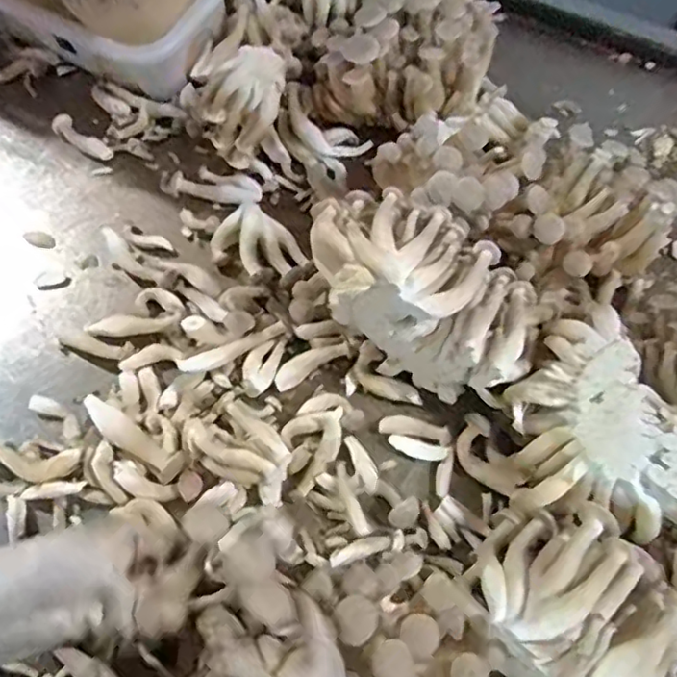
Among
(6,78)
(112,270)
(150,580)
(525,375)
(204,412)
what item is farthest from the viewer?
(6,78)

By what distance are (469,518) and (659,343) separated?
0.695 ft

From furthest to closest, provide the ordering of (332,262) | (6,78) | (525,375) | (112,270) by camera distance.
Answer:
(6,78) > (112,270) > (525,375) > (332,262)

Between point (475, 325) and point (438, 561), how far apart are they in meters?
0.20

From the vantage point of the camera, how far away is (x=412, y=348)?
19.17 inches

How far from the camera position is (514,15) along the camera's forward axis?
0.75m

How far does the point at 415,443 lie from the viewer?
0.53m

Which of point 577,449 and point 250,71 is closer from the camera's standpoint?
point 577,449

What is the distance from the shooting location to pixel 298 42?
668mm

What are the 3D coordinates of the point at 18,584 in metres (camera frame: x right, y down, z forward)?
(-0.166, 0.128, 0.322)

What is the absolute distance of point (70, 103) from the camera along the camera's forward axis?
2.259 feet

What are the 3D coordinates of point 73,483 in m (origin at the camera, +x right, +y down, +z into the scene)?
(-0.220, 0.120, 0.513)

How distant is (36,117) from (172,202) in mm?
204

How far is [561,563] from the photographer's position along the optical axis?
42.1cm

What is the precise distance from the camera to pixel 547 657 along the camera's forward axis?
388mm

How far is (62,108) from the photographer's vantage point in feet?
2.25

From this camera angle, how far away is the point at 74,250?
0.61 m

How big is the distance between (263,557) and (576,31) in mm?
713

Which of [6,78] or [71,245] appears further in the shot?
[6,78]

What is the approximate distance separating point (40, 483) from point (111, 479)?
6.4 cm

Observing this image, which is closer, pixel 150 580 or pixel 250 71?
pixel 150 580

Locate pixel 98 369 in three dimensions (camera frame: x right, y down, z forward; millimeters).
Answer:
(-215, 28, 555)

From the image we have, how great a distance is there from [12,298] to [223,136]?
0.26 metres
